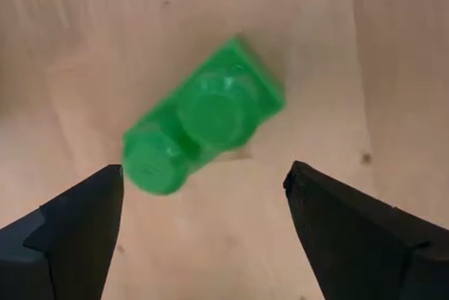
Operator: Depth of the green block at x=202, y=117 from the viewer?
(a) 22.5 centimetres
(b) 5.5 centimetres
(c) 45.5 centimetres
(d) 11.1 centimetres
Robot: d
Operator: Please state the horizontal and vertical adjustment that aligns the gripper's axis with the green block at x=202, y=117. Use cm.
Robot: 0.3 centimetres left and 1.8 centimetres up
